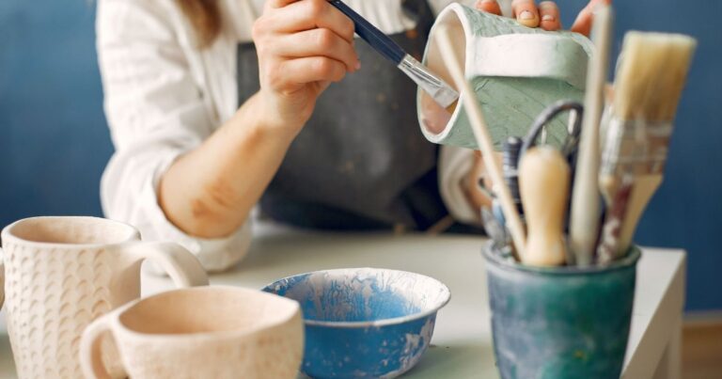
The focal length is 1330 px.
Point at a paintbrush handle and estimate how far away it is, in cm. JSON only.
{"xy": [589, 147], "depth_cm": 75.9}
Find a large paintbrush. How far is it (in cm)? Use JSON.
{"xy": [642, 118], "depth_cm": 75.5}
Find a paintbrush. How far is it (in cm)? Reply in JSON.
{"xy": [483, 140], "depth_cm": 79.0}
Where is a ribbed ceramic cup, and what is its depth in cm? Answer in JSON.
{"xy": [503, 75], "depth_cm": 91.2}
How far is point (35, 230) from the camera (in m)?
0.928
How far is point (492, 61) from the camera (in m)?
0.909
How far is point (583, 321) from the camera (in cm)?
78.9
